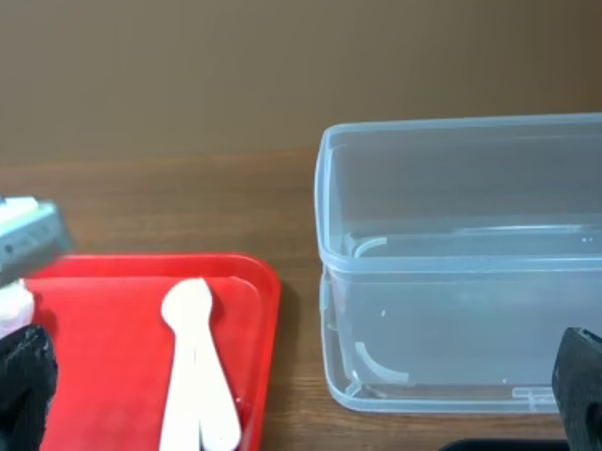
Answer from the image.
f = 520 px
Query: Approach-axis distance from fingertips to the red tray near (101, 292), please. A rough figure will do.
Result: 25cm ahead.
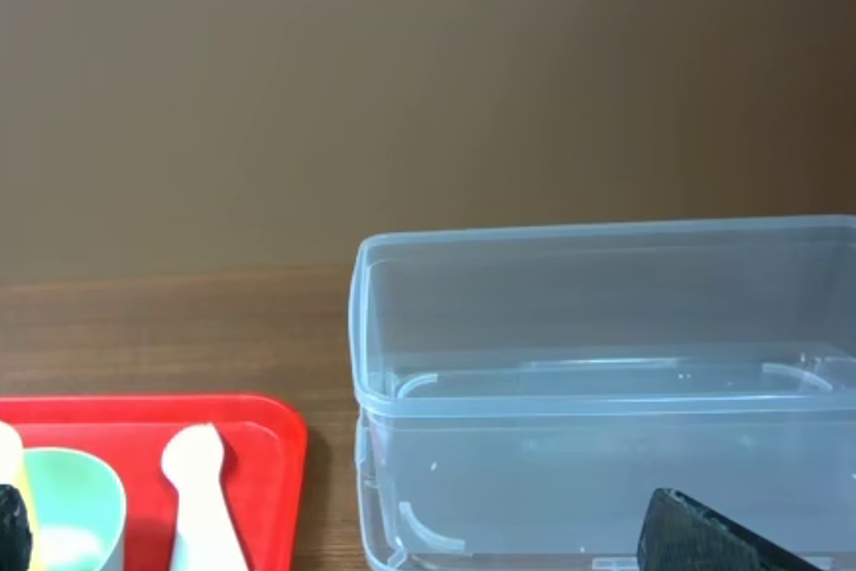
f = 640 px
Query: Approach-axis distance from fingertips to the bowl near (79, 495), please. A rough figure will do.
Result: 18cm ahead.
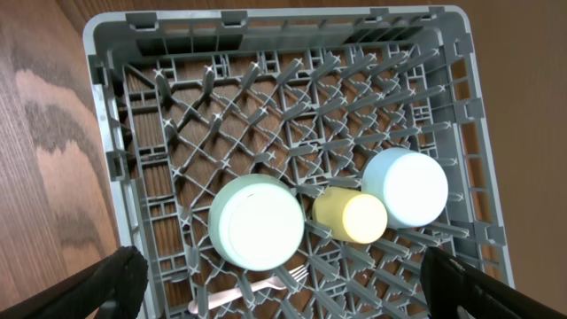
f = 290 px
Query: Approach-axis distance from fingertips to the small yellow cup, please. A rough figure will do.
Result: 20cm ahead.
